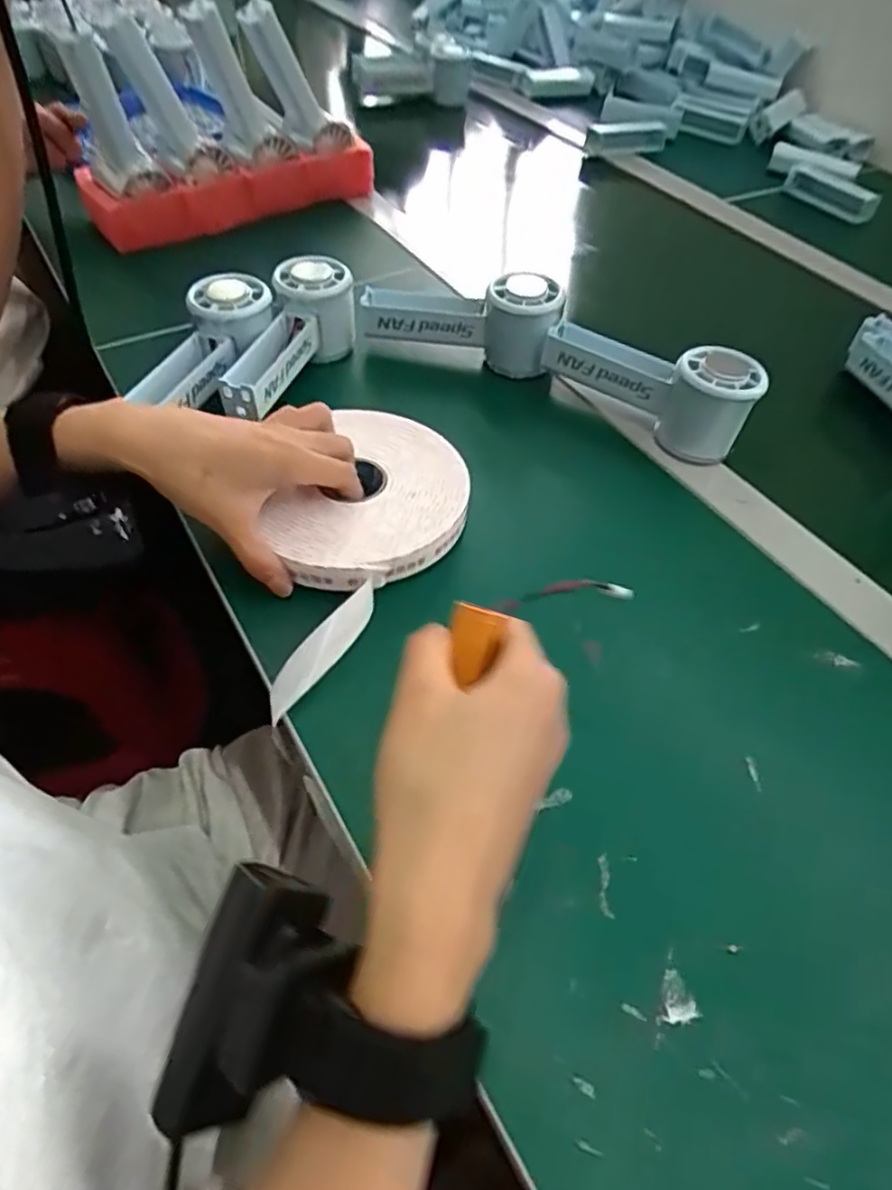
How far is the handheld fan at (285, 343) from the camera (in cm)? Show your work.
Opposite edges: (333, 257), (253, 418)
Physical size ~ 12.9 cm
Apparent size = sqrt((333 - 253)**2 + (418 - 257)**2) = 180 px
Focal length ~ 660 px
Depth = focal length * physical size / apparent size = 660 * 12.9 / 180 = 47.3 cm
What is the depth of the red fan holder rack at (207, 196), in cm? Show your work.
Opposite edges: (85, 209), (373, 178)
Physical size ~ 28.9 cm
Apparent size = sqrt((373 - 85)**2 + (209 - 178)**2) = 290 px
Depth = focal length * physical size / apparent size = 660 * 28.9 / 290 = 65.8 cm
